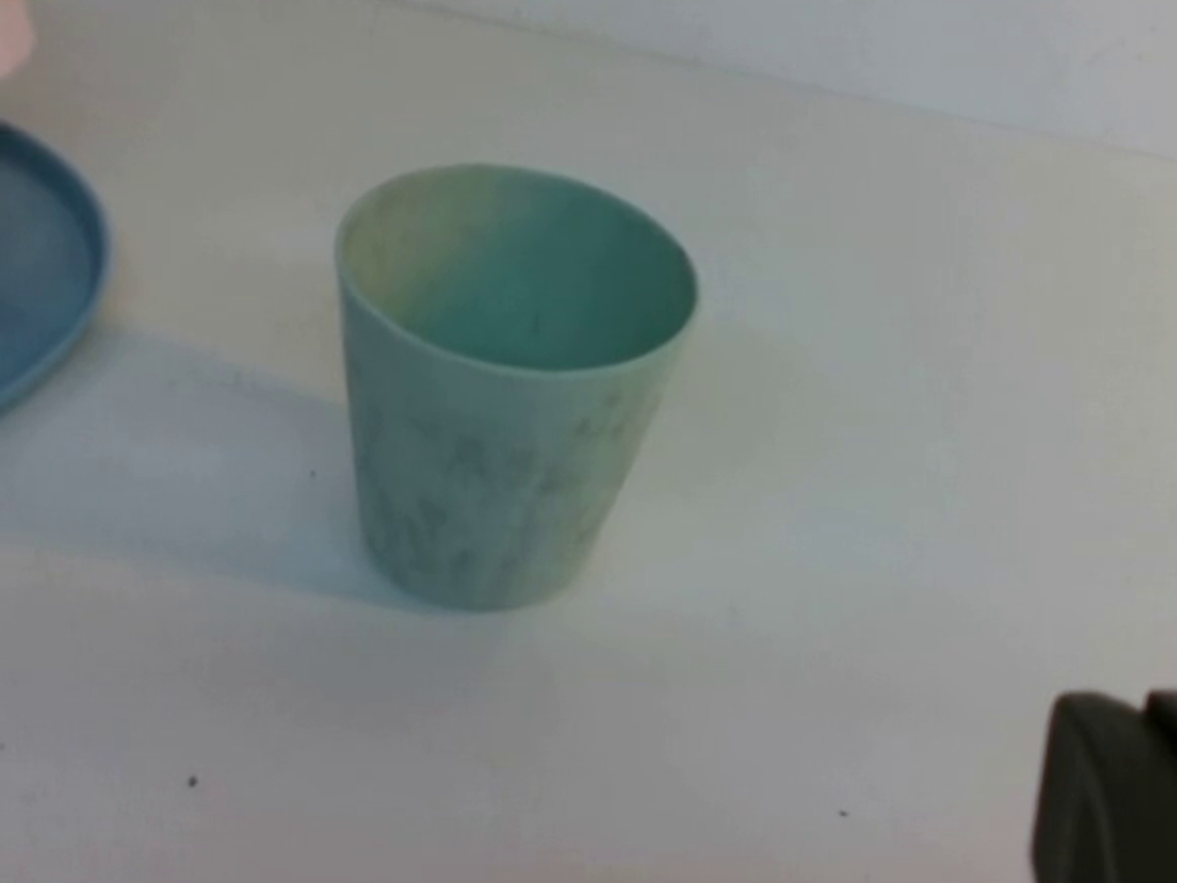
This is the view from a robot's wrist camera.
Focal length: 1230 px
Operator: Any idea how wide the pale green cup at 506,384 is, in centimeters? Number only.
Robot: 7.1
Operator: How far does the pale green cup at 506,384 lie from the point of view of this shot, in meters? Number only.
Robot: 0.240
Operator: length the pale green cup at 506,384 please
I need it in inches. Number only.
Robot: 4.2
